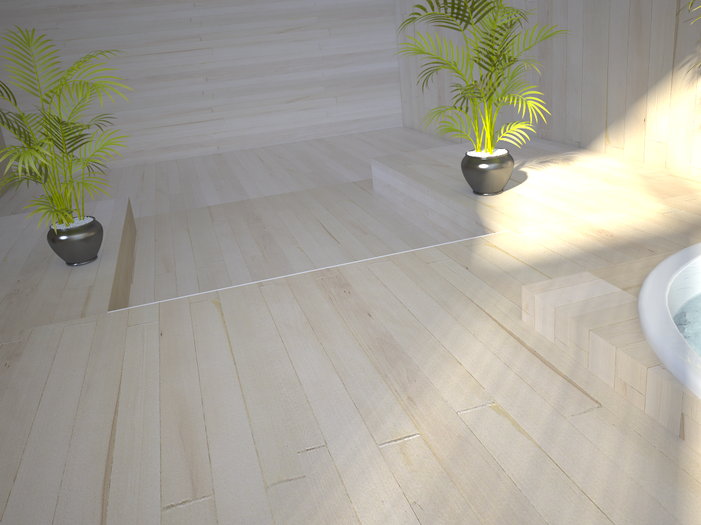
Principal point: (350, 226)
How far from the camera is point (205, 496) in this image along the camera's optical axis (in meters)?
1.39

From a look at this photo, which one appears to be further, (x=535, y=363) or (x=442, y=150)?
(x=442, y=150)

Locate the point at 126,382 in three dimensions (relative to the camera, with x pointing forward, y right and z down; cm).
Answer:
(191, -70, 49)

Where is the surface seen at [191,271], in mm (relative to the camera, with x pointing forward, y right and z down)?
(3523, -925, 265)

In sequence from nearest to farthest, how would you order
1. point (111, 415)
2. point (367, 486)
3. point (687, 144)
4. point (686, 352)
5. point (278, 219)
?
1. point (367, 486)
2. point (686, 352)
3. point (111, 415)
4. point (687, 144)
5. point (278, 219)

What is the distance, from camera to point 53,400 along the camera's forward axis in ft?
6.06

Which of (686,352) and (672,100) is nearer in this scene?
(686,352)

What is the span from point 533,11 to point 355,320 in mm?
3520

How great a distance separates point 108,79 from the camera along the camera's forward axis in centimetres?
664

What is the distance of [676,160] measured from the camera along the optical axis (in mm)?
3612

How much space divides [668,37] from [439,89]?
126 inches

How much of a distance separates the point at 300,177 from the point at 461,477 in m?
4.37

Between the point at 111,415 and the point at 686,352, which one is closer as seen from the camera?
the point at 686,352

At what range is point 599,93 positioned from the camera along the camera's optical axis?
415 cm

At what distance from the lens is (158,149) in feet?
22.9

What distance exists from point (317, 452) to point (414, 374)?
0.42m

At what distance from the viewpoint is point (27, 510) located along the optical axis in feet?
4.61

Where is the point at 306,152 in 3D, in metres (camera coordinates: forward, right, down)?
(6.67, -0.49, -0.81)

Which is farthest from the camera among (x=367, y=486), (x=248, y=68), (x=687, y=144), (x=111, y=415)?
(x=248, y=68)

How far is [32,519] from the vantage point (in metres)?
1.37

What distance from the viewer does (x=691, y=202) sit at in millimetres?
3024

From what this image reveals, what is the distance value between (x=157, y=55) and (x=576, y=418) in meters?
6.32

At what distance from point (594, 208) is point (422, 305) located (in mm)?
1354
